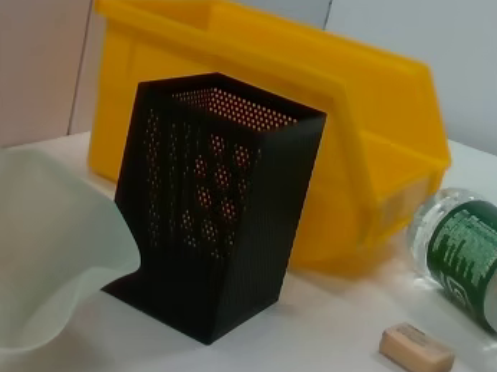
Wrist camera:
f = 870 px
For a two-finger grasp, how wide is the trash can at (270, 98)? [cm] 9.6 cm
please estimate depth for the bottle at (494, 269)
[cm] 47.9 cm
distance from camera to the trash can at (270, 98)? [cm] 46.5 cm
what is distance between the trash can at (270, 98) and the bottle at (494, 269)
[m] 0.154 m
